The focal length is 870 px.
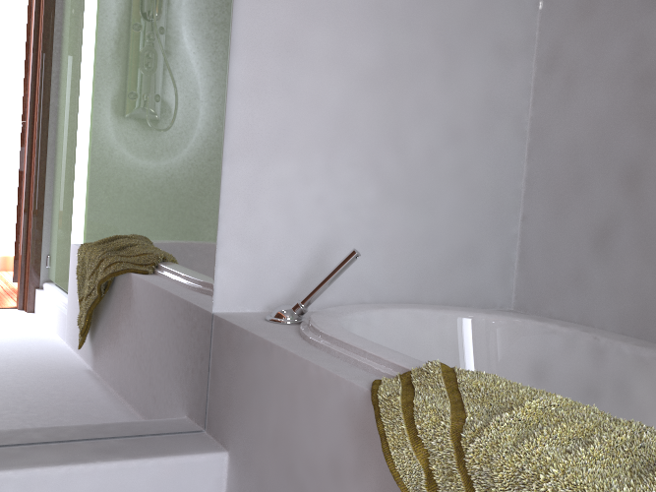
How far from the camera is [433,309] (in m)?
2.52

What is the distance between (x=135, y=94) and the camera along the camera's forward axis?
2.16 metres

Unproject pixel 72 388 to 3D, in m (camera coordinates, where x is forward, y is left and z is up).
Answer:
(2.17, 0.64, -0.36)

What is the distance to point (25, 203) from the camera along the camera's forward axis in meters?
2.06

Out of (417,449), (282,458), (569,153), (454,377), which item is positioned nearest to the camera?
(417,449)

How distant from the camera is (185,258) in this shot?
2278 millimetres

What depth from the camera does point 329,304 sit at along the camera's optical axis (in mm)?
2531

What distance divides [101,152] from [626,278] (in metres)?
1.46

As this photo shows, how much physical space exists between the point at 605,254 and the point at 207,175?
1.16 meters

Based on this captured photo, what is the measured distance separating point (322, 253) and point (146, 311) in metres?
0.54

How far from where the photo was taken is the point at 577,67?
104 inches

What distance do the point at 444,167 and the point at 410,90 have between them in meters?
0.26

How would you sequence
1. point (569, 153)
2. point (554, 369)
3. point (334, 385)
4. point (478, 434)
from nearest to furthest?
point (478, 434)
point (334, 385)
point (554, 369)
point (569, 153)

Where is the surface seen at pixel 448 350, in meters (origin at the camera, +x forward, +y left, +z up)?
(2.51, -0.34, -0.30)

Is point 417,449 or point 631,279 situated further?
point 631,279

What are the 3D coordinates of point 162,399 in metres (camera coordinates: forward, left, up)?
(2.29, 0.44, -0.40)

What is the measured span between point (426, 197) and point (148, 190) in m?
0.88

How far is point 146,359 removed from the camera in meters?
2.26

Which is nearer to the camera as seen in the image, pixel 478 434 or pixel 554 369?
pixel 478 434

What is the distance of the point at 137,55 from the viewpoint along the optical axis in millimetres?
2155

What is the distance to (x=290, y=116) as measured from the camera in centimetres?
240

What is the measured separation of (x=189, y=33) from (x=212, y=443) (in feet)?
3.49
